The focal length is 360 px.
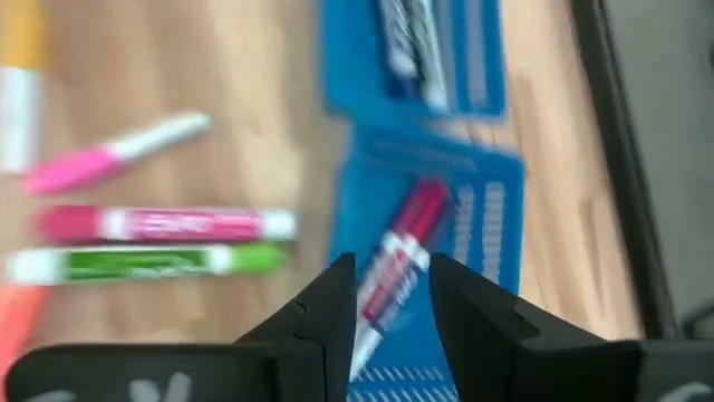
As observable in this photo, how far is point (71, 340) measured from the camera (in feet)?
0.59

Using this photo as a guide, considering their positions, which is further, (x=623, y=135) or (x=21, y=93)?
(x=623, y=135)

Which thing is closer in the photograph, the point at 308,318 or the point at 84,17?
the point at 308,318

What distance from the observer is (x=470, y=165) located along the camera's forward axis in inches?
8.99

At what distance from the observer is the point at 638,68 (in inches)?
15.81

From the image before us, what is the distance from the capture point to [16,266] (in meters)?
0.16

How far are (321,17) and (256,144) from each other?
0.325 ft

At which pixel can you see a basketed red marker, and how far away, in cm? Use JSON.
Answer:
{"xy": [396, 262], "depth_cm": 23.1}

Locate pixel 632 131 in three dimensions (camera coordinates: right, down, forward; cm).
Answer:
(24.8, -6.6, 32.6)

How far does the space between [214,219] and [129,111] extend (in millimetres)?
76

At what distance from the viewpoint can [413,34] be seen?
248mm

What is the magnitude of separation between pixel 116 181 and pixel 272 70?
11.0 centimetres

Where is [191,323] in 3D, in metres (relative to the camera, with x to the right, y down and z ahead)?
(-0.093, 0.066, 0.199)

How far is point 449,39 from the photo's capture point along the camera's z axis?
255mm

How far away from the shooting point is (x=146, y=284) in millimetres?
193

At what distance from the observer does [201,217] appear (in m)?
0.19

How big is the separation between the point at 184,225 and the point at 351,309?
0.443ft

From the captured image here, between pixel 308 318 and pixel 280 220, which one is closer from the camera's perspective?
pixel 308 318
